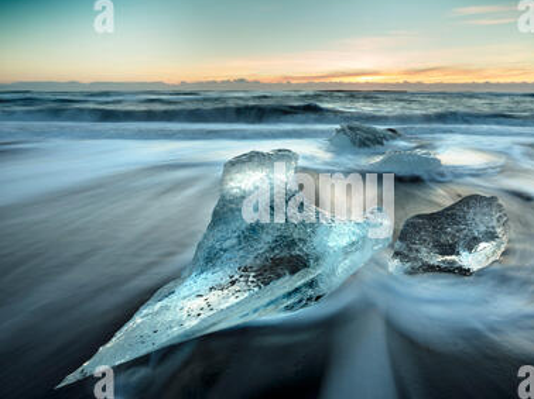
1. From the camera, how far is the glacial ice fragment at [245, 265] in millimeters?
Somewhere near 1079 mm.
